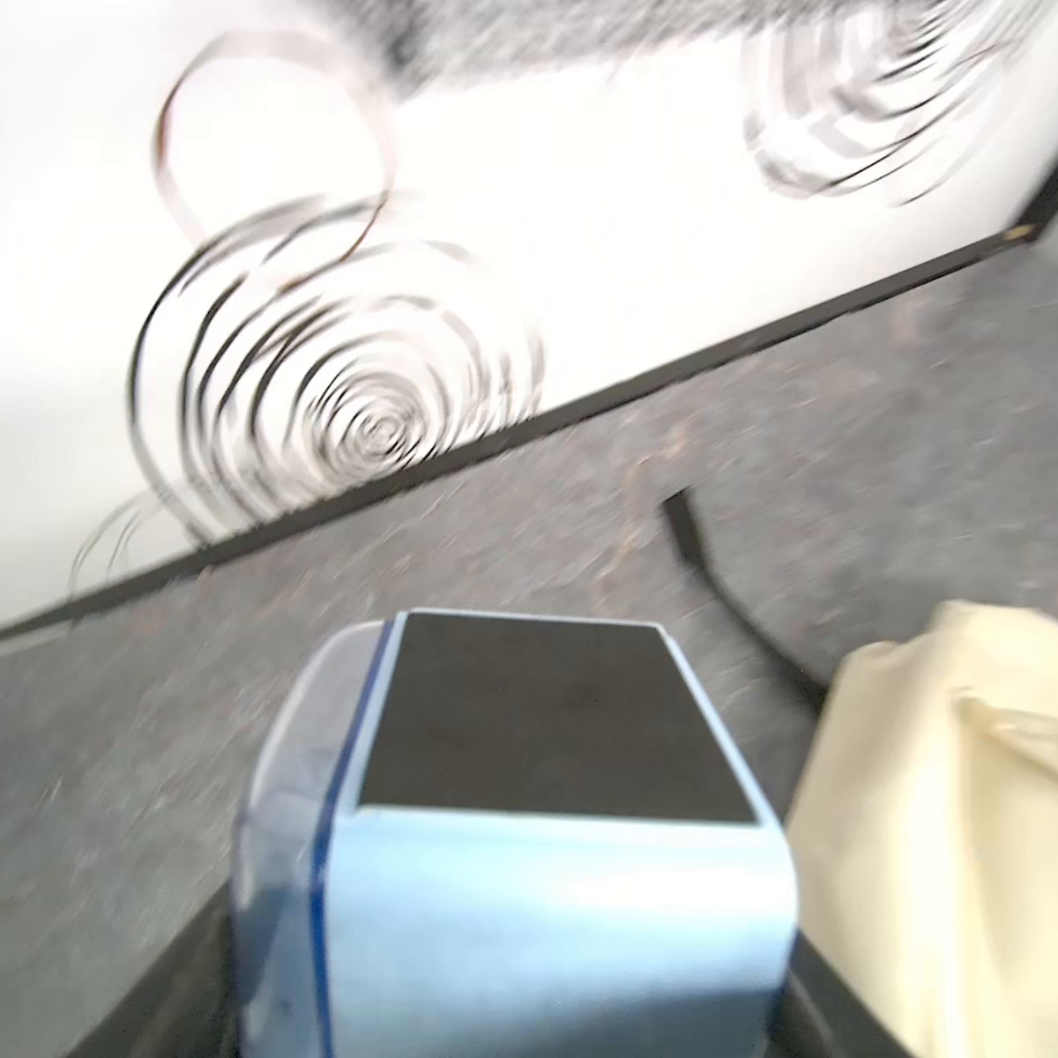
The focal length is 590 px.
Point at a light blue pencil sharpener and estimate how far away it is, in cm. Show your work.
Location: (514, 865)
Edges: (236, 834), (782, 834)
Span in pixels = 782 - 236 = 546 px
Physical span: about 6.4 cm
Depth = focal length * physical span / span in pixels = 590 * 6.4 / 546 = 6.9 cm
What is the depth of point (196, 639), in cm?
40.4
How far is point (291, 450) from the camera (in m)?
0.454
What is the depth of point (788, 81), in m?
0.423
